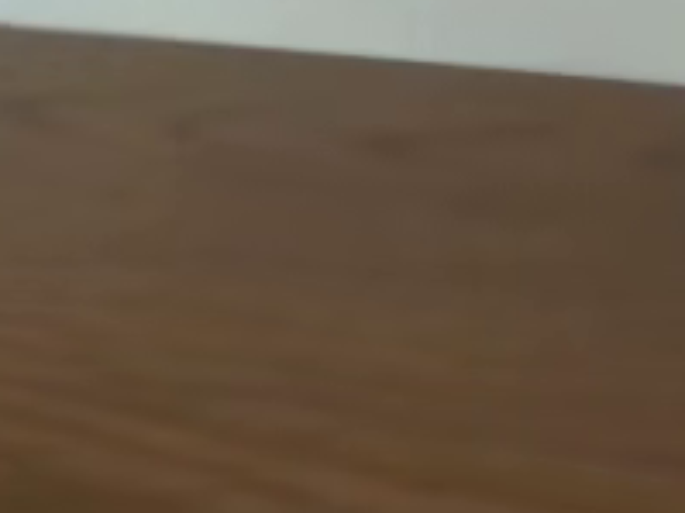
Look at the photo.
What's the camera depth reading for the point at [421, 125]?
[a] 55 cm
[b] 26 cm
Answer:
a
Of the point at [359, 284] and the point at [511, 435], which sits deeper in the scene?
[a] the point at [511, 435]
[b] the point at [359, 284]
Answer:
b
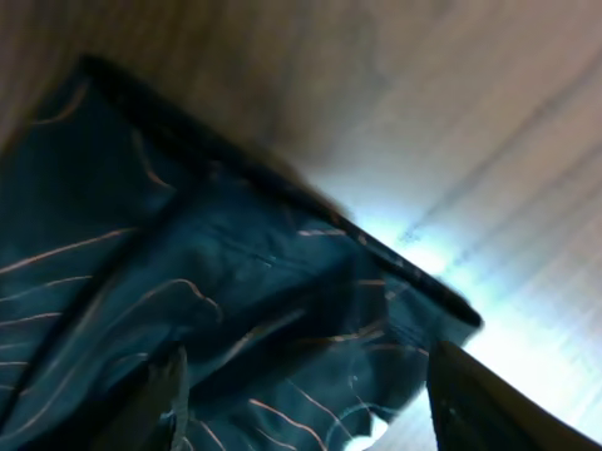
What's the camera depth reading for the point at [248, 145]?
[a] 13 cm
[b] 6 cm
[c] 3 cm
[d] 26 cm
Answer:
a
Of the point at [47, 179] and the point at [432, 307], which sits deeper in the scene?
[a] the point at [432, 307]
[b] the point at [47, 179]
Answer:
a
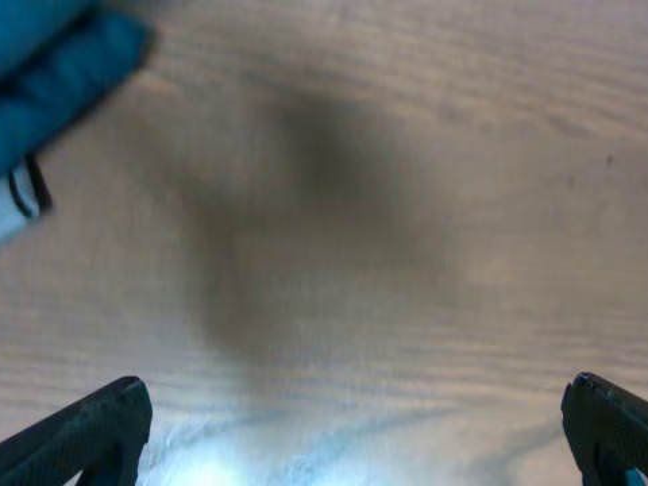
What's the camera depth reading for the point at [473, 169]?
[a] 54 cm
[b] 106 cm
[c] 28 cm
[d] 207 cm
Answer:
c
